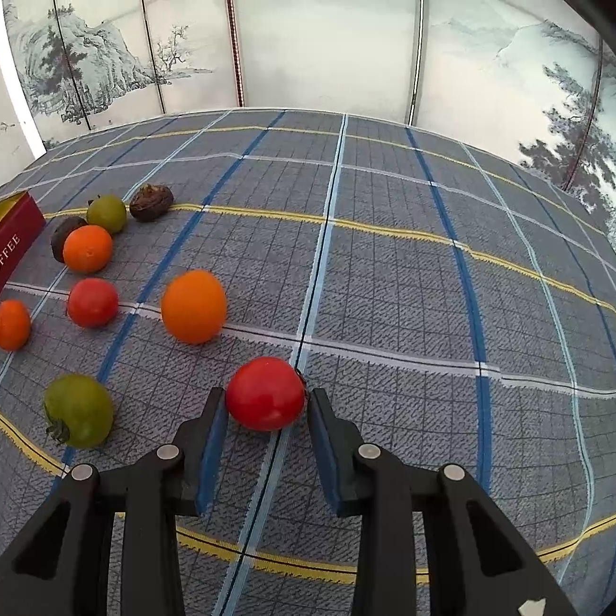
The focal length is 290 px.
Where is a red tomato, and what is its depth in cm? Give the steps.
Pixel: (264, 392)
Edge pixels: (239, 422), (292, 368)
Apparent size = sqrt((292 - 239)^2 + (422 - 368)^2) = 76 px
True size: about 3.0 cm
Distance = focal length * true size / apparent size = 290 * 3.0 / 76 = 11.4 cm
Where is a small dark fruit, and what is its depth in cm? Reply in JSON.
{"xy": [151, 202], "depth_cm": 21.5}
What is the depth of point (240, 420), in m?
0.11
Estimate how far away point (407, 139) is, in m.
0.33
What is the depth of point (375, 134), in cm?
33.1
